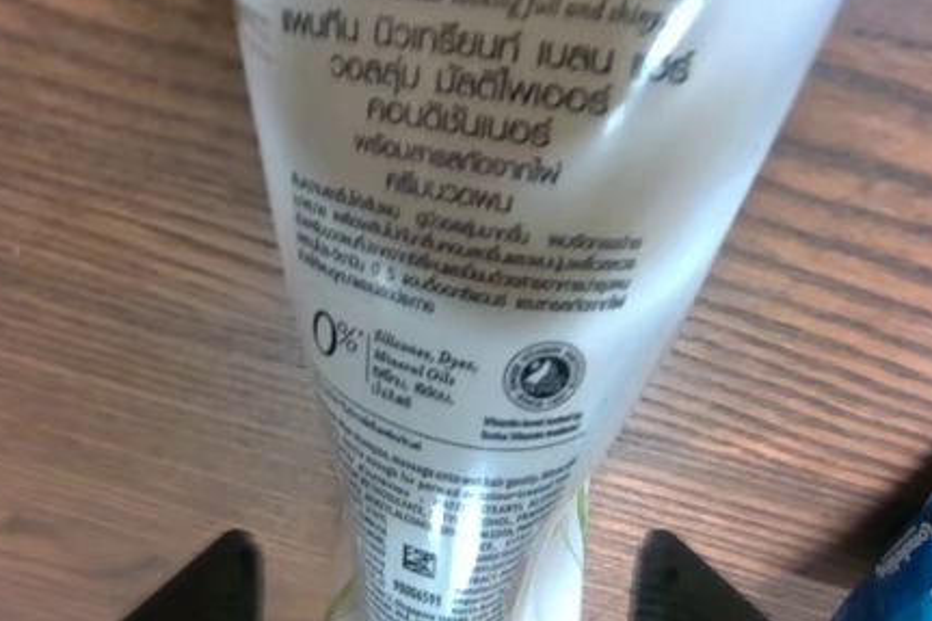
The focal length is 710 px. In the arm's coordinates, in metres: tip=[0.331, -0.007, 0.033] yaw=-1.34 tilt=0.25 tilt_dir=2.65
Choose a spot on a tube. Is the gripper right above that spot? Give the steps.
Tube: pixel (524, 85)
Going straight down, the gripper lands at: (430, 571)
Gap right in the image ≈ 0.007 m
Gap up in the image ≈ 0.066 m
Image right, in the arm's axes = (cos(yaw), sin(yaw)) = (cos(-1.34), sin(-1.34)) = (0.229, -0.973)
Image up, in the arm's axes = (-sin(yaw), cos(yaw)) = (0.973, 0.229)
Move = gap right × image right + gap up × image up = 0.007 × (0.229, -0.973) + 0.066 × (0.973, 0.229) = (0.066, 0.008) m
Target = tip + move = (0.331, -0.007) + (0.066, 0.008) = (0.397, 0.001) m
Length of the move = √(0.066² + 0.008²) = 0.066 m
Lined up (within 0.02 m)? 0.066 ≥ 0.02, so no
